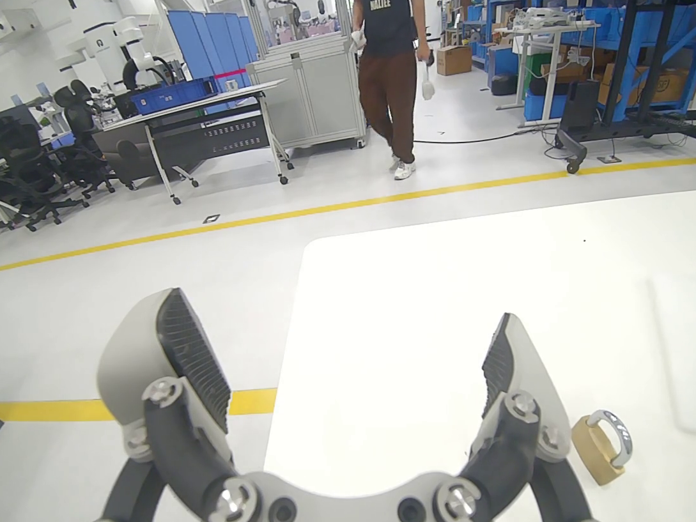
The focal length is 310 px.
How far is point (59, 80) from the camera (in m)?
3.115
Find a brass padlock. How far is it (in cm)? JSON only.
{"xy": [591, 441], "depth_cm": 22.3}
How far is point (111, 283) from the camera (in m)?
1.898
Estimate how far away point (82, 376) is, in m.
1.357
